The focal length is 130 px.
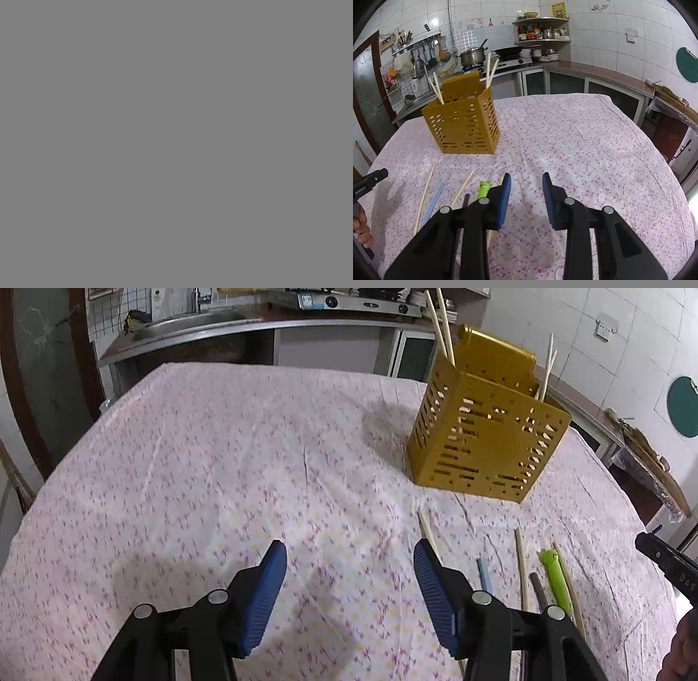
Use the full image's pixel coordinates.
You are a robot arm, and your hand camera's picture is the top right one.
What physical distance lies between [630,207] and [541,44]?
2057mm

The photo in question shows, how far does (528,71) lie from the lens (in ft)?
3.934

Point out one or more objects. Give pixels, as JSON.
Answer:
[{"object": "side counter", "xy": [601, 71]}]

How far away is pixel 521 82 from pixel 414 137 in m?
1.095

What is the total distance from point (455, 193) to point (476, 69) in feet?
3.605

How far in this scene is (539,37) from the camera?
4.307ft

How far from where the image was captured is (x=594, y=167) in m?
0.229

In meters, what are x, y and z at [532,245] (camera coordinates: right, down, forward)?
(0.010, 0.143, 0.140)

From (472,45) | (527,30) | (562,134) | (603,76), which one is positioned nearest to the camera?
(562,134)

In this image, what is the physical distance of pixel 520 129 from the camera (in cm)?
34.7

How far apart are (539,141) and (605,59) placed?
1.536m

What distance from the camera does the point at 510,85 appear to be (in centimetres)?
124.0

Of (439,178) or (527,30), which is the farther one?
(527,30)

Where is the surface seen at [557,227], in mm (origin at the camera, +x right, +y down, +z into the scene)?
(19, 50, 64)

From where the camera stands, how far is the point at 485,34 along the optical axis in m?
1.178

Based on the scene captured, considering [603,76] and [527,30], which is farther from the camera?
[527,30]

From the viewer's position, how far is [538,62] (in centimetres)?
145.2

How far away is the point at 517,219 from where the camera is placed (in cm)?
17.4
